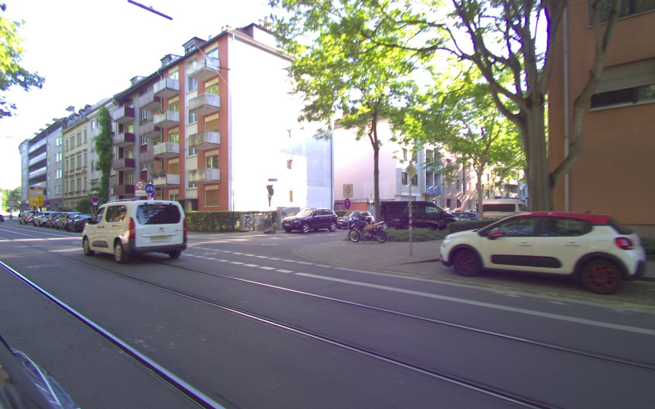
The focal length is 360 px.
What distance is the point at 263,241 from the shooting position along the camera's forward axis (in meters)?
18.9

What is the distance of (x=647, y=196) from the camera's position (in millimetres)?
11262

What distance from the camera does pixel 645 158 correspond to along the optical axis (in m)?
11.6

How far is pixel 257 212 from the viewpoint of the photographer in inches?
1127

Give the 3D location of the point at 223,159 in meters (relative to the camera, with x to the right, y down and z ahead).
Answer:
(-7.91, -3.30, 27.00)

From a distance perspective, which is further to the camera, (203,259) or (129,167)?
(129,167)

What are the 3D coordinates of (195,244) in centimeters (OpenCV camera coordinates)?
(-387, 113, 1043)

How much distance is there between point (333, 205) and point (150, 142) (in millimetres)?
20322

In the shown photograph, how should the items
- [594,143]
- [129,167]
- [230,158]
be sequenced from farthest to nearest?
[129,167]
[230,158]
[594,143]

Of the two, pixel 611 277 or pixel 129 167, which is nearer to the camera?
pixel 611 277

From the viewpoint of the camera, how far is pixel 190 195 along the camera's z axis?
101 ft

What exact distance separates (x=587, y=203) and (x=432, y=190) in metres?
33.1

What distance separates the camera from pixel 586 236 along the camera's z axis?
6763mm

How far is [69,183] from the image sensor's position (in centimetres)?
5673

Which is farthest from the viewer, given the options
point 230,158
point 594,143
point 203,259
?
point 230,158

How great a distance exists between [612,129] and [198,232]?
13708 millimetres

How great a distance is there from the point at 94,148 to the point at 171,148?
18790mm

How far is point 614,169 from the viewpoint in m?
12.2

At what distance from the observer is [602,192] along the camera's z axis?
39.8 ft

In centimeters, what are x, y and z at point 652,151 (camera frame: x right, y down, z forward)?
(1027, -163, 1127)

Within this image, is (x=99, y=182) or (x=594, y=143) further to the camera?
(x=99, y=182)

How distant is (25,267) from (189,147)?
19490 millimetres

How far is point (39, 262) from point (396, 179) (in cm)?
3307
